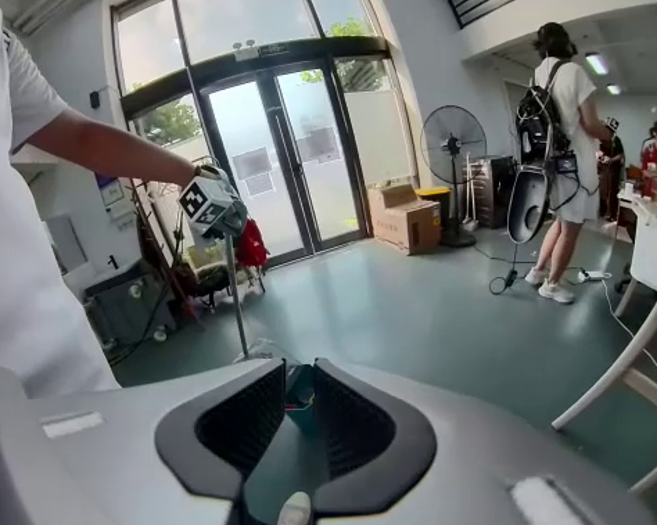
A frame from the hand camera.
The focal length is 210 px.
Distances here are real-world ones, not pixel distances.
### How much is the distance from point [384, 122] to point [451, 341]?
2.60 metres

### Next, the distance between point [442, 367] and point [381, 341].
0.38 metres

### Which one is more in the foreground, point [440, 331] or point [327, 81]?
point [440, 331]

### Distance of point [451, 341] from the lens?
1.10 metres

